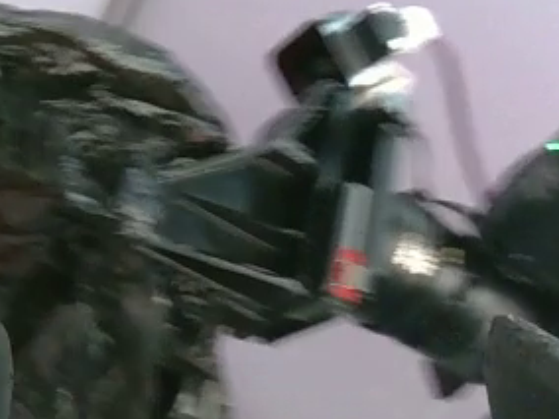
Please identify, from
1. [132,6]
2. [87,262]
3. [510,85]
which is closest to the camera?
[87,262]

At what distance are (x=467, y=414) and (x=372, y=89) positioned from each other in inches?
22.86

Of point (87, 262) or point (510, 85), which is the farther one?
point (510, 85)

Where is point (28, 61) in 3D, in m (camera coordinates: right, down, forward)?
(-0.086, -0.050, 0.288)

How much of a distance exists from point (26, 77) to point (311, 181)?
11.2 centimetres

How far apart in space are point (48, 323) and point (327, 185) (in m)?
0.116

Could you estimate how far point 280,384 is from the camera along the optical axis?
97.7 centimetres

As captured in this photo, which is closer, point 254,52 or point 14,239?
point 14,239

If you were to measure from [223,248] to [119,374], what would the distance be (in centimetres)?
5.7

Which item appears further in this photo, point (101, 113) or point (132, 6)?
point (132, 6)

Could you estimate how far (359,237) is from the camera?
1.017 feet

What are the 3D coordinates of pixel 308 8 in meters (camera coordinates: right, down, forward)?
(0.029, -0.208, 0.889)

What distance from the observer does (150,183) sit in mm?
289

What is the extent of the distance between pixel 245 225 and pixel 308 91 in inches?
4.42

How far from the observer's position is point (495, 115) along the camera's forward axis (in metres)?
0.810

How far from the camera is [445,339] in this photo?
1.167 ft

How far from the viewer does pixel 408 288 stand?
0.339m

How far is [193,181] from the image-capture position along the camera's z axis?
299 millimetres

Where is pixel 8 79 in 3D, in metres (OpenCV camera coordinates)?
(-0.092, -0.044, 0.286)

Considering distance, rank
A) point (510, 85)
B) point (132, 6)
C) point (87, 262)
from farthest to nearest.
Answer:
point (132, 6), point (510, 85), point (87, 262)

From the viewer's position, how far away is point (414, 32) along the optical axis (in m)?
0.395

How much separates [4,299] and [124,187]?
55 mm

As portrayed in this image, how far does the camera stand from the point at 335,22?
1.265 feet
